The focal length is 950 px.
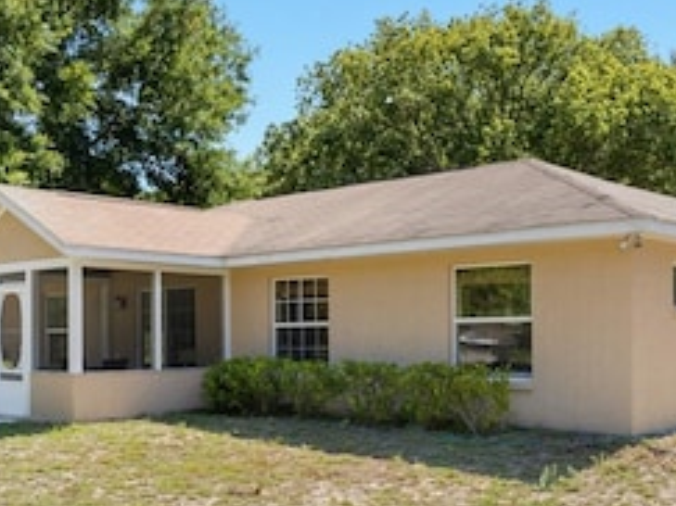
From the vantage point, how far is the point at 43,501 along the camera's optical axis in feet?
27.8

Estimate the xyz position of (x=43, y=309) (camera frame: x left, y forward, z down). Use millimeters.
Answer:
(4702, 15232, 946)

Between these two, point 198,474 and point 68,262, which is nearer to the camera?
point 198,474

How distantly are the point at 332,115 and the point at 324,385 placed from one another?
20.1m

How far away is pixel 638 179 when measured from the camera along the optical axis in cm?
3015

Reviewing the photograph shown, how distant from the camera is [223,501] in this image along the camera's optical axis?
832cm

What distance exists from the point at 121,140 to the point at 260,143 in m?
11.5

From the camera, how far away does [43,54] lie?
75.2 ft

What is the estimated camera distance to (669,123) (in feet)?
95.7

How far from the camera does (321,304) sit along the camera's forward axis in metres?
15.1

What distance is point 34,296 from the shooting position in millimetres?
15096

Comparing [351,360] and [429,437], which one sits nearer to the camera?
[429,437]

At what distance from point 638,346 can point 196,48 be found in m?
17.3

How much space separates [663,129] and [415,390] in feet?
64.8

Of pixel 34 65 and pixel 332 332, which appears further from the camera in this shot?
pixel 34 65

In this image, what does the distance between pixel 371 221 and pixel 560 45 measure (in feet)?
63.7

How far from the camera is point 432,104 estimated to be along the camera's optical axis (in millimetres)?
30744

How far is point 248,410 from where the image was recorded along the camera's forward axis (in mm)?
14671

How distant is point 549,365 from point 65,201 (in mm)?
8757

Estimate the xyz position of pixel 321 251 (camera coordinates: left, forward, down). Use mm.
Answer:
(239, 14157, 11)

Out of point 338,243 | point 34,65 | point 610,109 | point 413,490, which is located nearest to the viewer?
point 413,490

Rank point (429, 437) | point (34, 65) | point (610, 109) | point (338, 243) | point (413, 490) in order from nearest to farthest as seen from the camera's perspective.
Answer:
1. point (413, 490)
2. point (429, 437)
3. point (338, 243)
4. point (34, 65)
5. point (610, 109)

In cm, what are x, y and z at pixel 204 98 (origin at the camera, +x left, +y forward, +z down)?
(346, 2536, -394)
